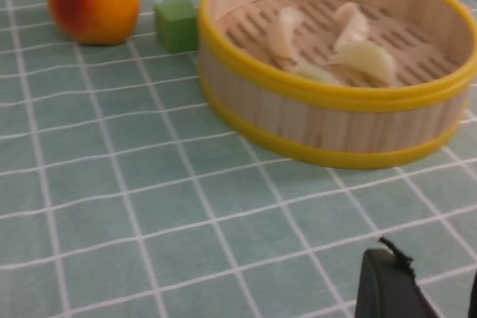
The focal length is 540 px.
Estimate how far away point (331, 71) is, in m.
0.42
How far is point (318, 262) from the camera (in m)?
0.33
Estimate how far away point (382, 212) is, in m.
0.36
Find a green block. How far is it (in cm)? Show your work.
Location: (173, 13)
Endpoints: (174, 0), (178, 52)
Size in pixels = √((178 − 174)² + (52 − 0)²) = 52 px
Physical size ≈ 4.6 cm
Depth = focal length × physical size / size in pixels = 540 × 4.6 / 52 = 47.8 cm
